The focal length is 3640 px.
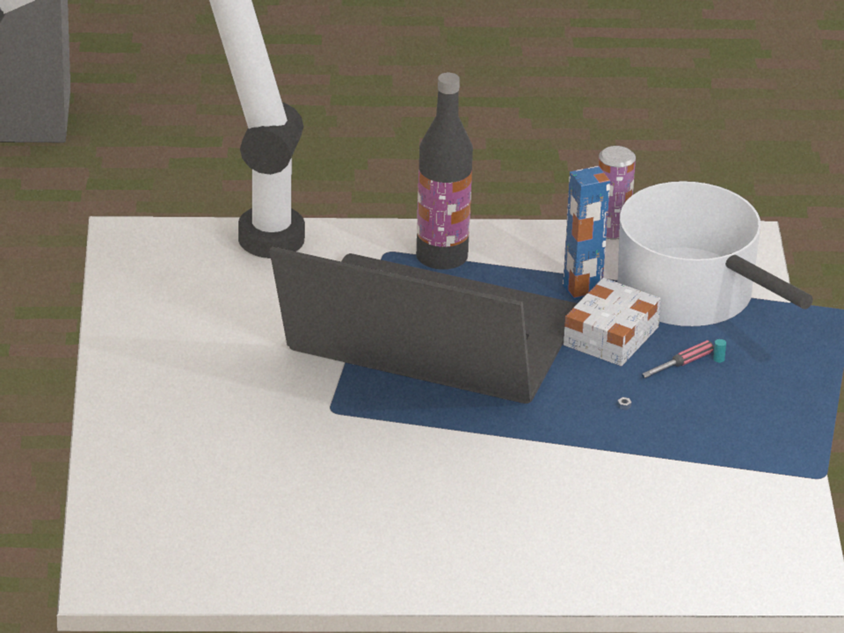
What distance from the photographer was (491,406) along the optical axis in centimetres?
498.6

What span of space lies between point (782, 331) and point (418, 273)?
0.527 meters

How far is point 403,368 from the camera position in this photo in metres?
5.024

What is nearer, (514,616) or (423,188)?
(514,616)

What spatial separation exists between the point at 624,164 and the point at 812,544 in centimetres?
74.4

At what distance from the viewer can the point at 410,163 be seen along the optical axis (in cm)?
710.9

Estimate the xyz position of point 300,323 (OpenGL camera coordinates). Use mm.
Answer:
(-168, -10, -5019)

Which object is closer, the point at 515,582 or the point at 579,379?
the point at 515,582

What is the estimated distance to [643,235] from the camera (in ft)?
17.291

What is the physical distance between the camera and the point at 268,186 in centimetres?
521.0

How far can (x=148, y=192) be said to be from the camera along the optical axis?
22.966 ft

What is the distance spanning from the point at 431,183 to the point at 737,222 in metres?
0.450

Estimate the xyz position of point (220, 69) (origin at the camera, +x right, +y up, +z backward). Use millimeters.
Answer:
(-409, 500, -7372)

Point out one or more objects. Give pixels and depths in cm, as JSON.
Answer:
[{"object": "bottle", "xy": [444, 184], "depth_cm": 516.4}, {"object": "laptop", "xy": [419, 323], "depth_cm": 492.0}]

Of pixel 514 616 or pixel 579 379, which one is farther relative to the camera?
pixel 579 379

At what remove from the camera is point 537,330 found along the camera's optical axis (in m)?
5.115

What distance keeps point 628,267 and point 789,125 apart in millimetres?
2172

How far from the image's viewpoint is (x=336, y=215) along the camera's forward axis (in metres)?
6.954
